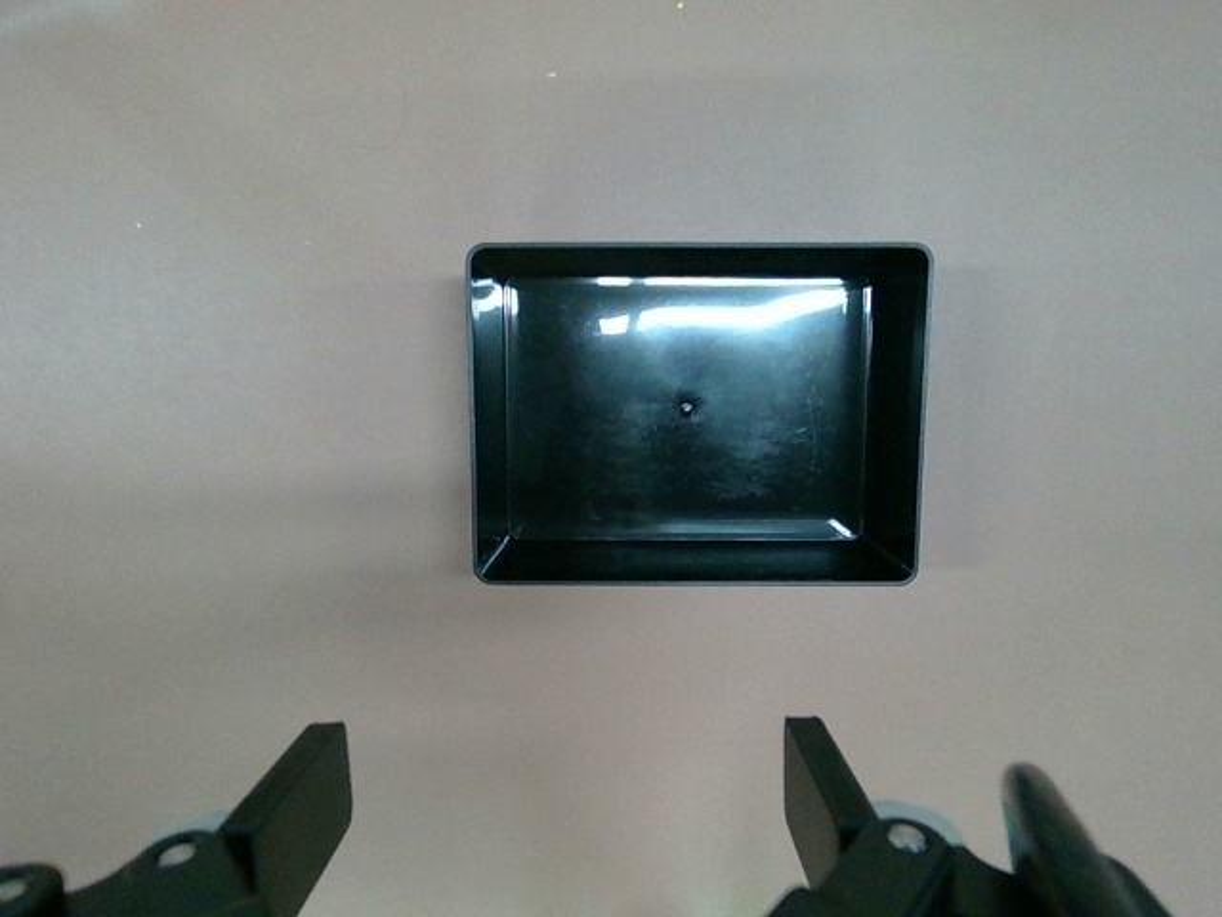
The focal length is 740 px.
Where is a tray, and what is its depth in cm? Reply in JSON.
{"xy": [697, 411], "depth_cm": 61.7}
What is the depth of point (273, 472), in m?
0.631
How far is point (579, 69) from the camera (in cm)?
58.4
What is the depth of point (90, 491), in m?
0.635
